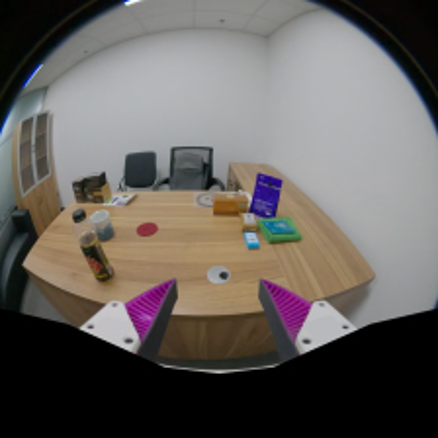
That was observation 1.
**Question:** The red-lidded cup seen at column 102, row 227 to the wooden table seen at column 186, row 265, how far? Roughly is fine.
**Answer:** about 36 cm

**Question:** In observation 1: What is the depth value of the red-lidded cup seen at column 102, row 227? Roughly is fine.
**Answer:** about 53 cm

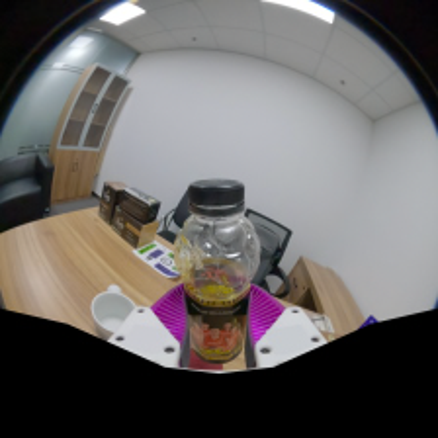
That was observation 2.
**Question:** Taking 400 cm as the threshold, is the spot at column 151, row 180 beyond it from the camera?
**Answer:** no

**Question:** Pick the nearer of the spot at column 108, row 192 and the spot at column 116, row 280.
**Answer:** the spot at column 116, row 280

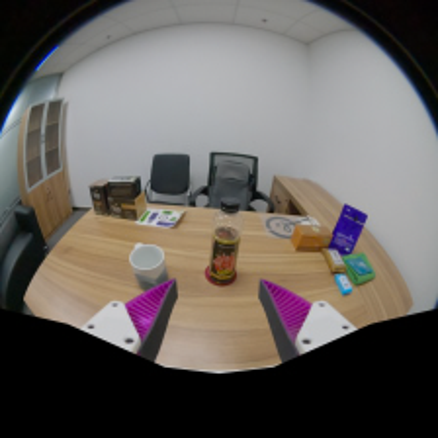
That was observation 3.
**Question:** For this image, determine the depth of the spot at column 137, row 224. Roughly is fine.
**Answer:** about 64 cm

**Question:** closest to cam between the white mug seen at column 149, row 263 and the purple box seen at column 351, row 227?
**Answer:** the white mug

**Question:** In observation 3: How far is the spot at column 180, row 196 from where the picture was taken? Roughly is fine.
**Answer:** about 187 cm

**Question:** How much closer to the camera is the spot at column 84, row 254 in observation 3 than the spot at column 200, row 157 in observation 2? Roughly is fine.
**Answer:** 123 cm

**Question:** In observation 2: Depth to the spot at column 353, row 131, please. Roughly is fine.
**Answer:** about 123 cm

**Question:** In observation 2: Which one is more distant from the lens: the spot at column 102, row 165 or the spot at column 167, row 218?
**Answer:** the spot at column 102, row 165

